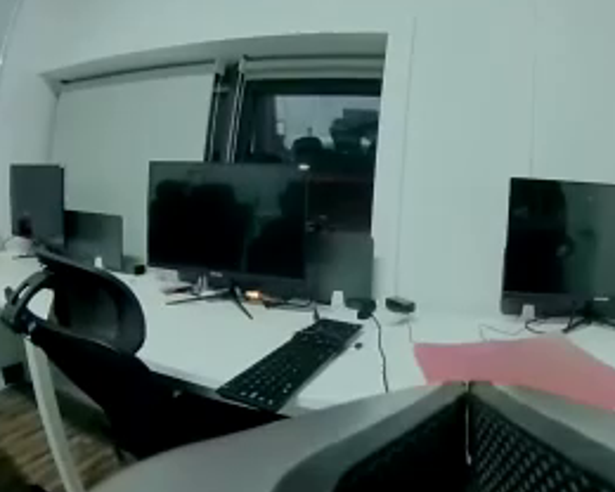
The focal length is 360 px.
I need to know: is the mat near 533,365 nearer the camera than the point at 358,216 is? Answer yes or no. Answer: yes
